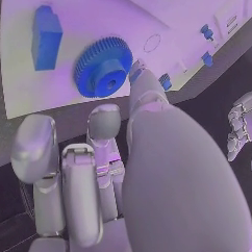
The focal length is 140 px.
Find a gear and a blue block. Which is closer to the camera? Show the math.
Gear: pixel (102, 68), depth ≈ 11.3 cm
Blue block: pixel (46, 36), depth ≈ 5.2 cm
Depths: 5.2 < 11.3
Closer to the camera: blue block
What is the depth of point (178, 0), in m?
0.100
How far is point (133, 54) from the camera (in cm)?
15.2
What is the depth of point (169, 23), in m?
0.122
